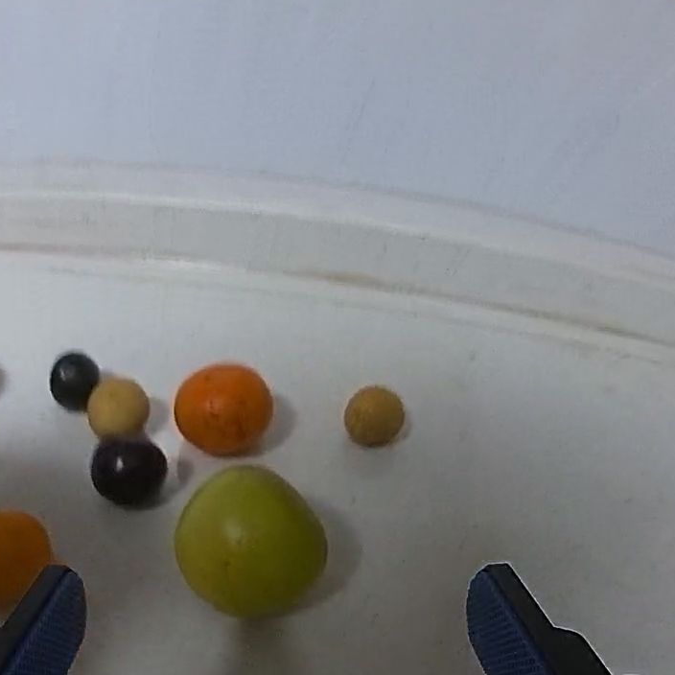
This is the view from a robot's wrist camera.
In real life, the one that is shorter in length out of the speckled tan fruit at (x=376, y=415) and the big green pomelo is the speckled tan fruit.
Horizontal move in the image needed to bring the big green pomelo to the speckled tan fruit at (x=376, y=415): right.
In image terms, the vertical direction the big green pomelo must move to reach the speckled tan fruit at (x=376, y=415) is up.
